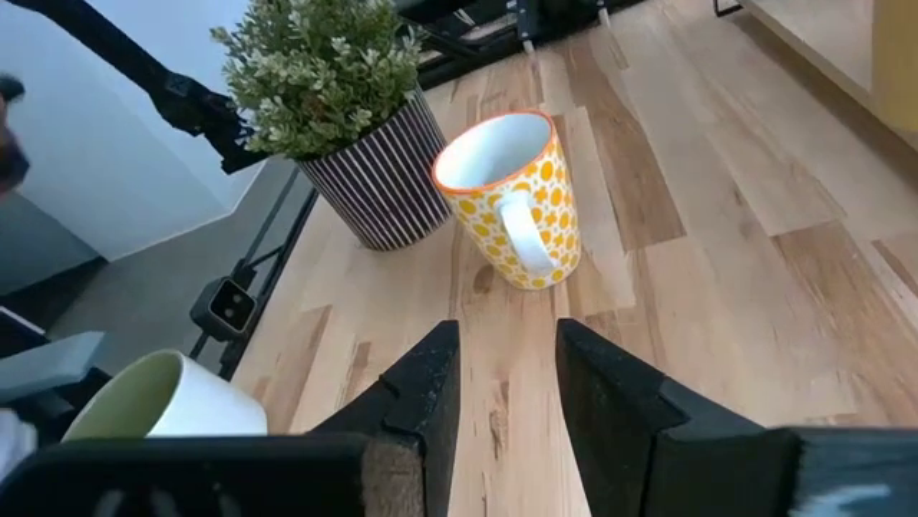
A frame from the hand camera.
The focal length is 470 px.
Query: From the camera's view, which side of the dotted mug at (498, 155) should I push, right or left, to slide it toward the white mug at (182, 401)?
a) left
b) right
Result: b
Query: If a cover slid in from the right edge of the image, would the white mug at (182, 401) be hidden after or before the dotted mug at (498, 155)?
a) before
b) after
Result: b
